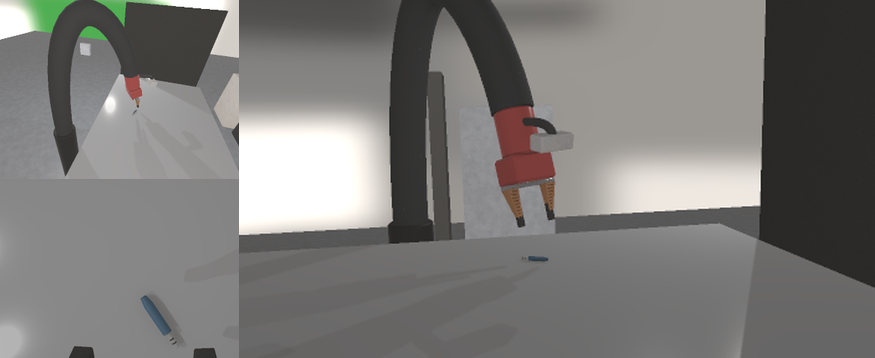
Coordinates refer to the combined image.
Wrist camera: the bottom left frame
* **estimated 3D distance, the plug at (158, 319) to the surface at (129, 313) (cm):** 2.3
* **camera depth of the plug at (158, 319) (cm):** 17.3
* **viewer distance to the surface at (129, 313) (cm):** 18.4
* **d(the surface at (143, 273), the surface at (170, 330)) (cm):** 4.5
